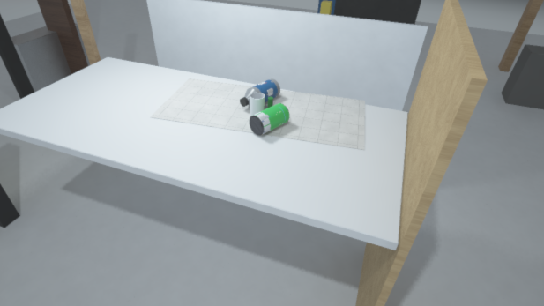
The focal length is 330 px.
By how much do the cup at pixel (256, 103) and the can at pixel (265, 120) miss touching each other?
2.9 centimetres.

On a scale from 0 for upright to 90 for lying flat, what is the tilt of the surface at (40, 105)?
90 deg.

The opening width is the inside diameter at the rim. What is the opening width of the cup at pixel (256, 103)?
4.5 centimetres.

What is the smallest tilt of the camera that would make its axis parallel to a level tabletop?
37 deg.

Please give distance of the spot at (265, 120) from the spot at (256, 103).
10.7 centimetres.

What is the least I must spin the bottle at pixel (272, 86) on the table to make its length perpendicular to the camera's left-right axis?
40 deg.

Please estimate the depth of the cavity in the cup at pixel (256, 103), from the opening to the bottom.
7.0 centimetres.

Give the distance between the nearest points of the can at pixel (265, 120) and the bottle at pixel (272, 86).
7.2 centimetres.

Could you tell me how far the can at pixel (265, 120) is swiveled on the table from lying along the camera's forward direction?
44 deg.

